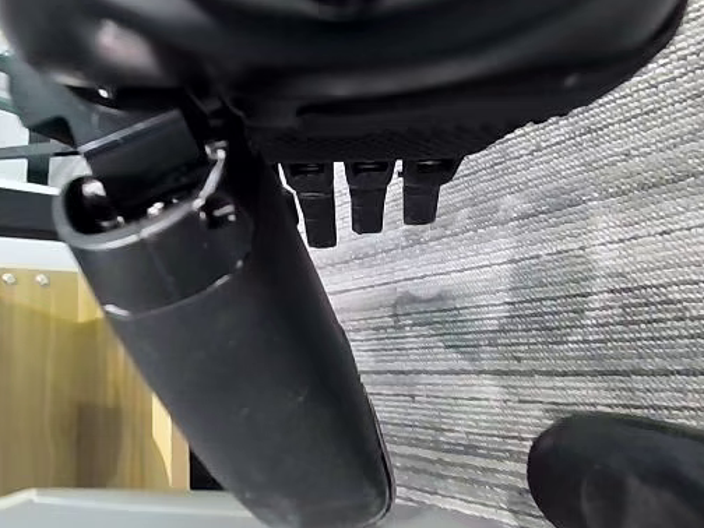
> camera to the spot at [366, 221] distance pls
0.176 meters, roughly.
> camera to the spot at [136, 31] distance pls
0.043 meters, roughly.
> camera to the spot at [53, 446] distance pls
0.400 meters, roughly.
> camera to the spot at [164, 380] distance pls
0.061 meters, roughly.
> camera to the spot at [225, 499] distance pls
0.115 meters, roughly.
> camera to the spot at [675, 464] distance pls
0.189 meters, roughly.
